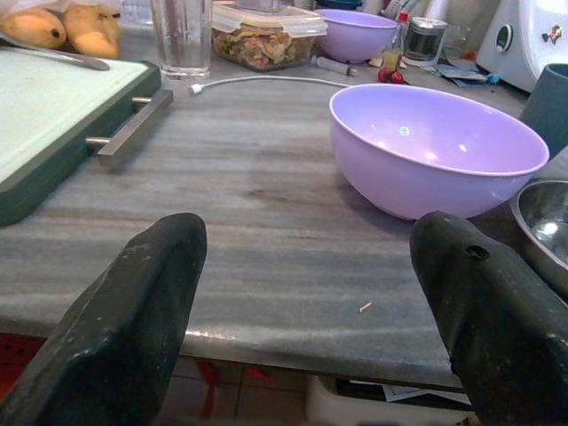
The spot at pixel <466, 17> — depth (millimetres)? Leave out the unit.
607

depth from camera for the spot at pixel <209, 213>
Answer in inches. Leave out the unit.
8.6

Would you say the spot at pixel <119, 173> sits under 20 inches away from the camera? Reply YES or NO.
YES

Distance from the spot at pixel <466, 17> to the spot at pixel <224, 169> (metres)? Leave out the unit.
0.576

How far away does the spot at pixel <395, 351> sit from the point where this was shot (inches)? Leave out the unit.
6.2

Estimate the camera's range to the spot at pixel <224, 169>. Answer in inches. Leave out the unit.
10.2

